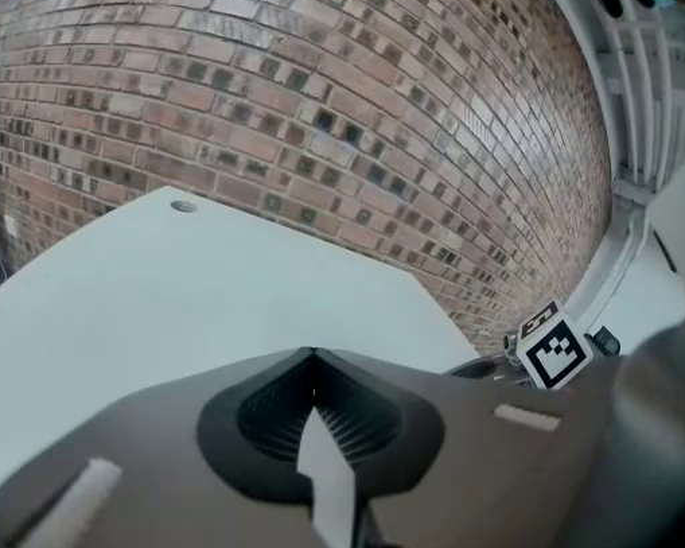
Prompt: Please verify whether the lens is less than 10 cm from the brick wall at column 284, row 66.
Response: no

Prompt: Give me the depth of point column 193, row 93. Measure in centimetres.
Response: 27.0 cm

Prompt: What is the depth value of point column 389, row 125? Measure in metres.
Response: 0.442 m

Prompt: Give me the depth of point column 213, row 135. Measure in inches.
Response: 13.4 in

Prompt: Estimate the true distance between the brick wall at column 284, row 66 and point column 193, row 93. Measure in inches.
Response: 8.7 in

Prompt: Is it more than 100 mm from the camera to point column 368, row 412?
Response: no

